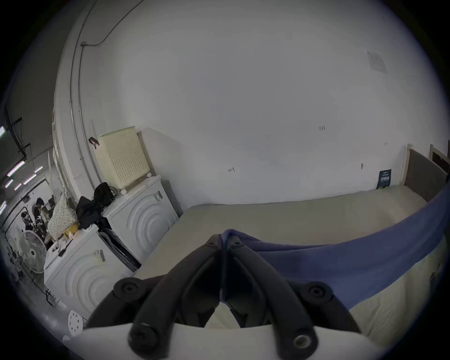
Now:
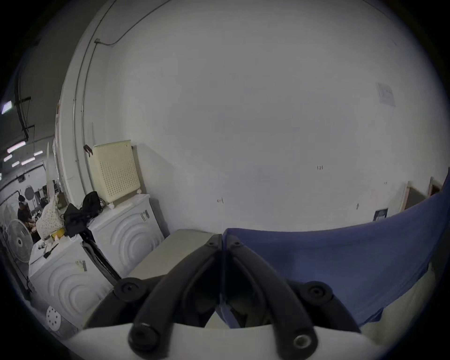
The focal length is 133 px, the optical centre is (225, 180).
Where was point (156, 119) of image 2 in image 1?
[159, 102]
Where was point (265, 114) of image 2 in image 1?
[265, 83]
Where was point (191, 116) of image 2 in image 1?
[194, 92]
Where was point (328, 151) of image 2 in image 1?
[327, 112]
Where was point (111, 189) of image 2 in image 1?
[122, 175]
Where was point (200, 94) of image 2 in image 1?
[200, 71]
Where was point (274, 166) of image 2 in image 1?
[279, 129]
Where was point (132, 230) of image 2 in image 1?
[147, 211]
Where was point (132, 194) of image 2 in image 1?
[142, 178]
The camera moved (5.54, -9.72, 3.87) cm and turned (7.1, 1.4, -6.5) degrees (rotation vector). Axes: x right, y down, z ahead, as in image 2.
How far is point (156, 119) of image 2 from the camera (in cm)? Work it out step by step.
In image 1: (159, 102)
Lens distortion: too large to triangulate
Depth ≈ 86.7 cm
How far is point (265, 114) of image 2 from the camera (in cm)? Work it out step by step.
In image 1: (265, 83)
Lens distortion: too large to triangulate
Depth ≈ 64.4 cm
